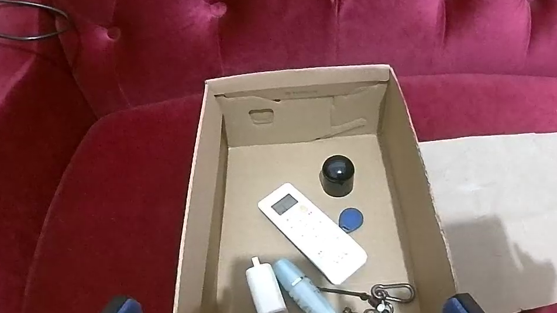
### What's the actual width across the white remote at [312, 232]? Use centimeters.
4.8 cm

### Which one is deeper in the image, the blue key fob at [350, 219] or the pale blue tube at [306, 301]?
the blue key fob

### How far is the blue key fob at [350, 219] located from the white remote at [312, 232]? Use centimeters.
5.3 cm

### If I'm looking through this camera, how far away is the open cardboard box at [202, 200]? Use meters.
0.334 m

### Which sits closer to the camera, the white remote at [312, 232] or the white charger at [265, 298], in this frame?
the white charger

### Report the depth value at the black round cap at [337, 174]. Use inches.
15.7 in

